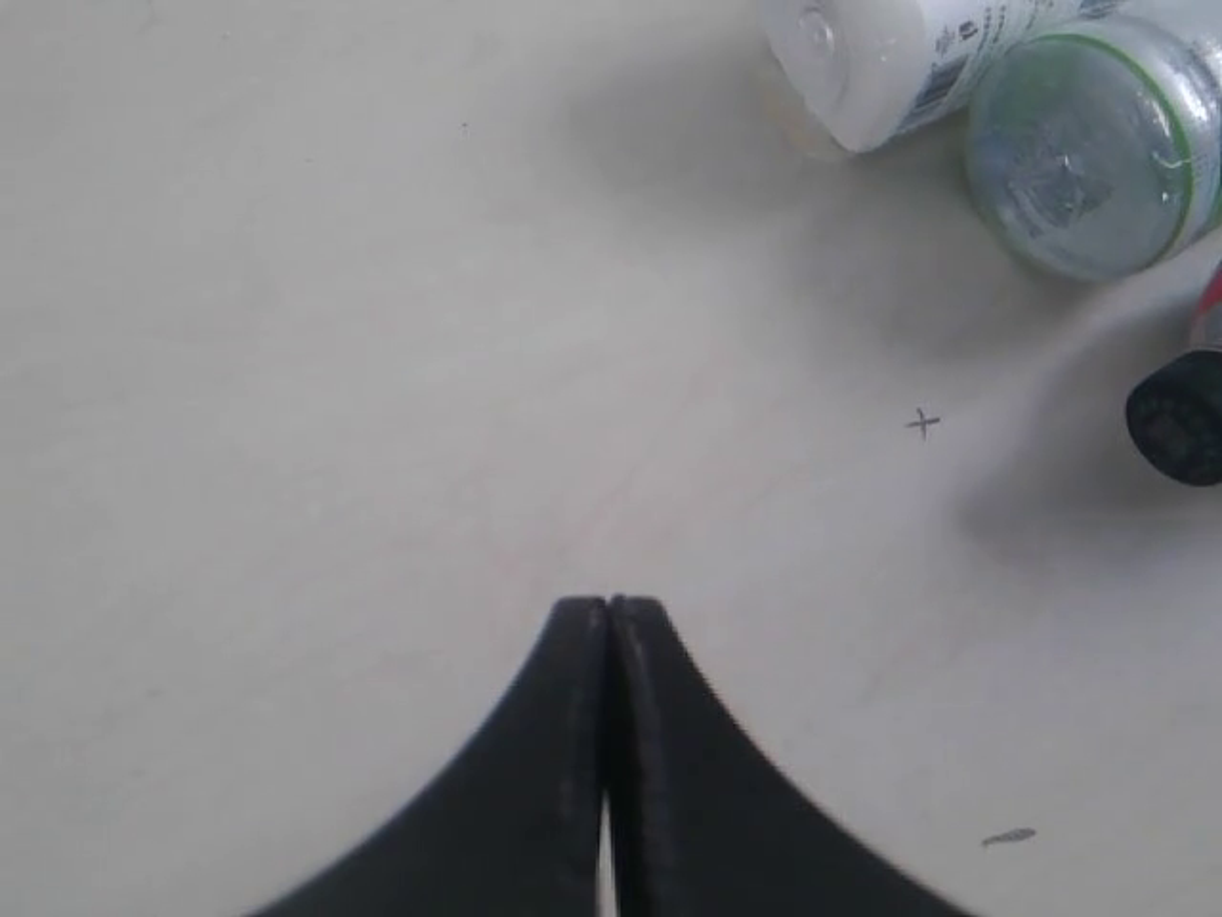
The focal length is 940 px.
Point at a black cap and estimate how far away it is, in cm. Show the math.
Location: (1173, 411)
Edges: (1174, 362), (1174, 478)
Apparent span = 478 - 362 = 116 px
True span ≈ 2.9 cm
Distance from the camera = focal length · true span / apparent span = 940 · 2.9 / 116 = 23.5 cm
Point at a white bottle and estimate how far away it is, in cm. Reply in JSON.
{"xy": [881, 67], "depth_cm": 25.1}
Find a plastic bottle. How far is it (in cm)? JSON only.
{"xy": [1096, 119], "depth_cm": 23.9}
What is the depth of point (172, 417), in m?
0.246
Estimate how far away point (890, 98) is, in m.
0.257
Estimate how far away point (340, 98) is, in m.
0.284
